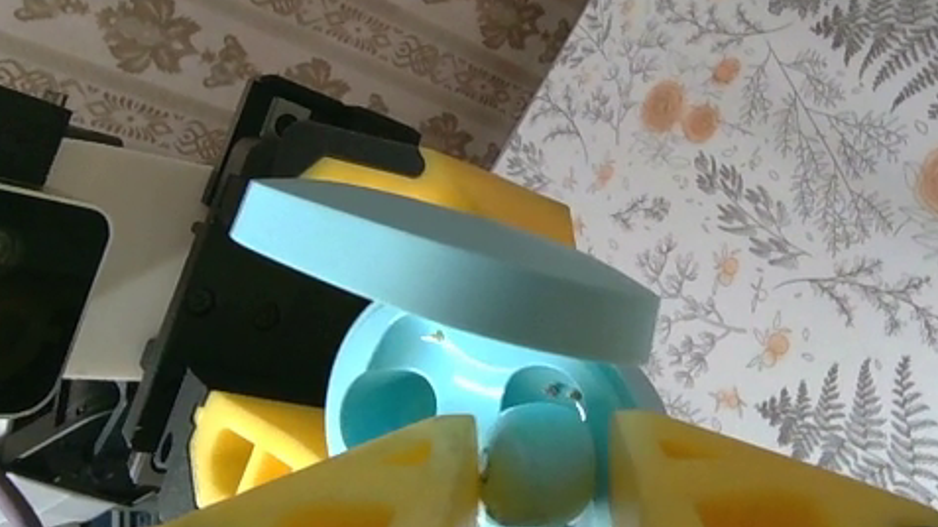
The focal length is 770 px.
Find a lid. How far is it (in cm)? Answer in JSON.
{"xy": [465, 272], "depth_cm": 7.5}
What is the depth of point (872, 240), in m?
0.410
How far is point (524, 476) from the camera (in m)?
0.092
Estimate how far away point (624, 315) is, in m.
0.084
